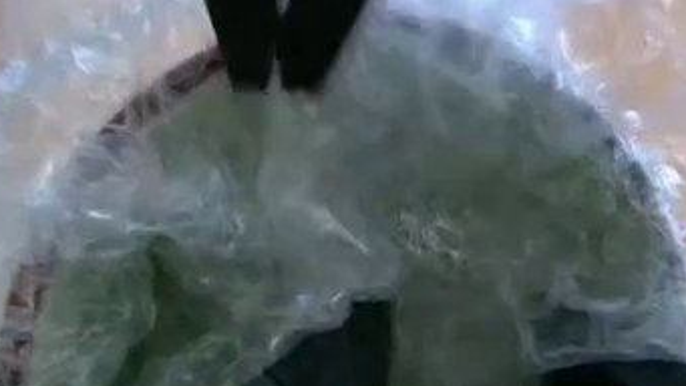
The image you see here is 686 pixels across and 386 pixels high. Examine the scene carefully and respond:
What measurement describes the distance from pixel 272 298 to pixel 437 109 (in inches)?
1.43

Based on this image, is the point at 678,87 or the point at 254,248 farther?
the point at 678,87

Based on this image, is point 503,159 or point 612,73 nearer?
point 503,159

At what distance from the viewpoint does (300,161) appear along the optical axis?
3.72 inches

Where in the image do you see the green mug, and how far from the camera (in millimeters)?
[409,238], 92 millimeters

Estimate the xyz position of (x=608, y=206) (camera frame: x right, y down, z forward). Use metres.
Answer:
(0.036, 0.002, 0.085)

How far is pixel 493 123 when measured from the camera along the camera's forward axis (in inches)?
3.45

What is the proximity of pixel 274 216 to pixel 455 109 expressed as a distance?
30 mm

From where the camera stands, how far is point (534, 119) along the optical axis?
0.086m

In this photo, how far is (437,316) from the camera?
0.091 meters

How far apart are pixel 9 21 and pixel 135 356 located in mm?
161

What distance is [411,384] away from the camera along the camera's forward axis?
3.57 inches

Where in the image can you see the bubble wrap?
(264,107)

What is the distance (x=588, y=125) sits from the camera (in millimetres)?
85

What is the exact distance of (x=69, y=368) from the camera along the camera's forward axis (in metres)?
0.099

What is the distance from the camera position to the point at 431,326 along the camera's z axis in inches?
3.57

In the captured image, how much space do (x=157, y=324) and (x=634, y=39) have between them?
0.605 feet

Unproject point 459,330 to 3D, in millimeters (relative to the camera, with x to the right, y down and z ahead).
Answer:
(16, 19, 90)
